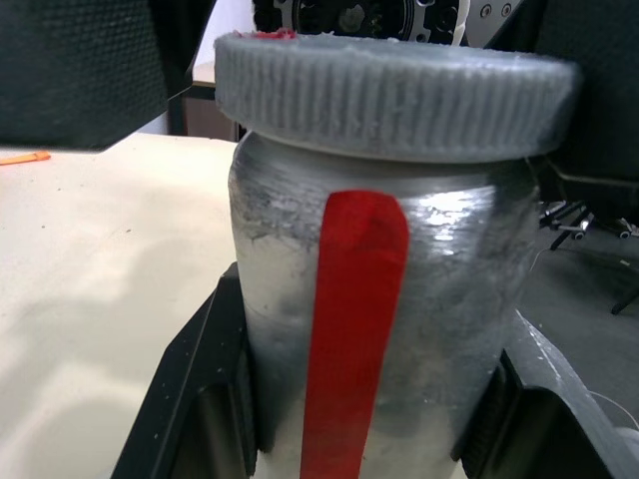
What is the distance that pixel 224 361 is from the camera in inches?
2.36

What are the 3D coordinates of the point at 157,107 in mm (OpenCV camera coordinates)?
(-27, -22, 64)

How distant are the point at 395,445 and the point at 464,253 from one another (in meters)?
0.033

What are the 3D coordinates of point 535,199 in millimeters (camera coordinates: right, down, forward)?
(33, -6, 59)

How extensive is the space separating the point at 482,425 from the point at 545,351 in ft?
0.053

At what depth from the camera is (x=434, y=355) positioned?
56mm

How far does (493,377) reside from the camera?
0.062m

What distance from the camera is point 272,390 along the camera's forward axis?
0.063 m

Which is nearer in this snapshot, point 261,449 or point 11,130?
point 11,130

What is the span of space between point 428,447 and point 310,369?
0.081ft

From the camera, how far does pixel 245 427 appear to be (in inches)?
2.50

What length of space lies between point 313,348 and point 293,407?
0.012 metres

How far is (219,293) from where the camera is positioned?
0.072 m

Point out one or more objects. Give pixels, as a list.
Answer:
- jar (374,329)

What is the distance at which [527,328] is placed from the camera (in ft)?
0.222

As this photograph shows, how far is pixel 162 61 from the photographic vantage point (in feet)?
0.202
